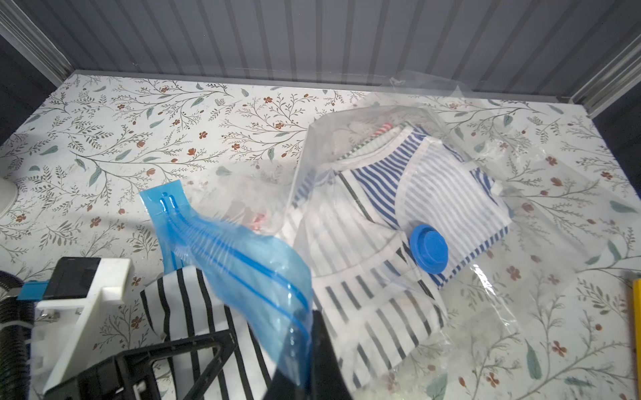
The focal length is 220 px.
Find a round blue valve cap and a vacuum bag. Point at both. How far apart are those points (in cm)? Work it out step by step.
Round blue valve cap: at (429, 249), depth ≈ 24.2 cm
Vacuum bag: at (541, 221), depth ≈ 32.7 cm
Gap across the image ≈ 21.0 cm
Depth gap = 32.7 − 24.2 = 8.5 cm
Straight-line distance = √(gap across the image² + depth gap²) = √(21.0² + 8.5²) = 22.7 cm
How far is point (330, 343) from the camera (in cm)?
7.6
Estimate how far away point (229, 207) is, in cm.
35.6
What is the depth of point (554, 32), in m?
0.377
